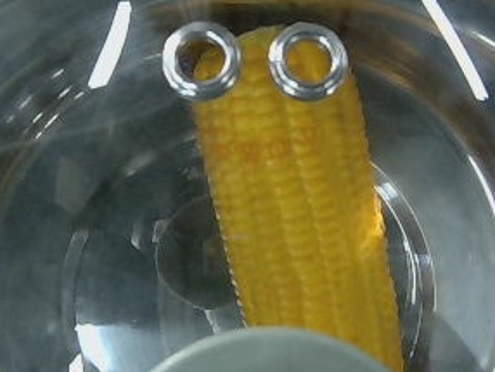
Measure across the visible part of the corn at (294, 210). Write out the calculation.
Real size: about 4.8 cm
Endpoints: (218, 227), (376, 194)
Size in pixels = sqrt((376 - 218)^2 + (227 - 194)^2) = 161 px
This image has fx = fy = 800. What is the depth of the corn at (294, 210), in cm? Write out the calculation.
Depth = focal length * real size / size in pixels = 800 * 4.8 / 161 = 23.9 cm
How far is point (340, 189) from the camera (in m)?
0.230
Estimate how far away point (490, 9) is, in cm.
19.7
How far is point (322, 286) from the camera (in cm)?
23.3
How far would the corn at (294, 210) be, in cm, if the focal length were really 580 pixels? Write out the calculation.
Depth = focal length * real size / size in pixels = 580 * 4.8 / 161 = 17.3 cm
